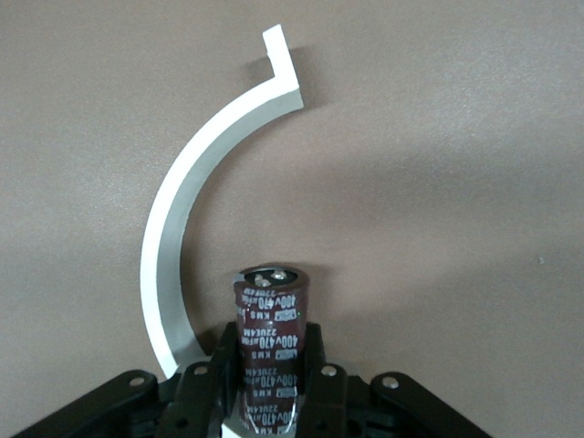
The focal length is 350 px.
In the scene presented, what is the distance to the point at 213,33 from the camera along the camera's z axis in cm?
15.0

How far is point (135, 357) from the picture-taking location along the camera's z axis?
16.5cm

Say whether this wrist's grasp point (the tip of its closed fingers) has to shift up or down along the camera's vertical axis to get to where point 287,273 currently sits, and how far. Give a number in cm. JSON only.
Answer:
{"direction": "up", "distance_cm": 4.2}

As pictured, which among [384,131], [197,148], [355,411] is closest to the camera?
[355,411]

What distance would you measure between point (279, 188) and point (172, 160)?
0.161 ft

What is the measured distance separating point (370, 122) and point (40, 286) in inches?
6.60

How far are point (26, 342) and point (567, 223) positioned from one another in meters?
0.253

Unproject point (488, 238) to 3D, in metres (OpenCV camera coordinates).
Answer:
(0.085, 0.007, 0.154)

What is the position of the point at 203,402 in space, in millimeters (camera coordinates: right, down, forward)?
(-25, 49, 95)

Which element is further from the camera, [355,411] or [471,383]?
[471,383]

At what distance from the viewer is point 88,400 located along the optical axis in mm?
101

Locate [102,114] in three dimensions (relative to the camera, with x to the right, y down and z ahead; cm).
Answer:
(-8.5, -4.8, 15.5)

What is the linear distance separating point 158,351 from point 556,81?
7.74 inches

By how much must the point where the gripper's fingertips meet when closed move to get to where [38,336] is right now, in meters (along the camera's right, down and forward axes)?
(-0.111, -0.008, 0.002)

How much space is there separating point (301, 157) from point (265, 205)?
26 mm

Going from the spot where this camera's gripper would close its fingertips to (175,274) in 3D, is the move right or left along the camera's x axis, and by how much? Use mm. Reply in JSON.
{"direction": "left", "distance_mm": 41}

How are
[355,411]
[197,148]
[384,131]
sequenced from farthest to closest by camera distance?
[384,131], [197,148], [355,411]

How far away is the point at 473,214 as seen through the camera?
15.3cm

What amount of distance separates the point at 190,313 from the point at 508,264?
14.4cm

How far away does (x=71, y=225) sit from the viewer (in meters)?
0.160

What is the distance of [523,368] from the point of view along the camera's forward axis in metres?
0.159

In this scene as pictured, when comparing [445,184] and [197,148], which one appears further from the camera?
[445,184]

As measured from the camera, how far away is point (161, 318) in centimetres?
13.9

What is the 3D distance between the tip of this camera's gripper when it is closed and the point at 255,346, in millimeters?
39

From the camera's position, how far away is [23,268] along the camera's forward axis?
6.42 inches

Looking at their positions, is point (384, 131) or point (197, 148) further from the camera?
point (384, 131)

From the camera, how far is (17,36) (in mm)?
153
